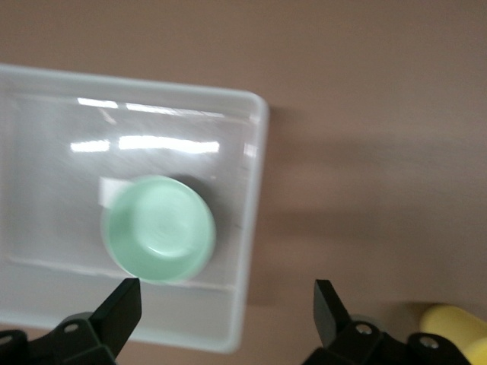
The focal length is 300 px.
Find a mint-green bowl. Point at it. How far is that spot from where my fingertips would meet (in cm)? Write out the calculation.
Where the fingertips would meet: at (227, 297), depth ≈ 16.4 cm
Mint-green bowl: at (157, 224), depth ≈ 36.3 cm
Ahead = object depth − fingertip depth = 36.3 − 16.4 = 19.9 cm
Right of the fingertips ≈ -9.8 cm
Down from the fingertips ≈ -1.4 cm
Total distance = √(ahead² + right² + down²) = √(19.9² + (-9.8)² + (-1.4)²) = 22.2 cm
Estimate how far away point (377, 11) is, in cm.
32.9
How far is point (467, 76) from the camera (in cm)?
33.4
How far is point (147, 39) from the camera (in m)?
0.338
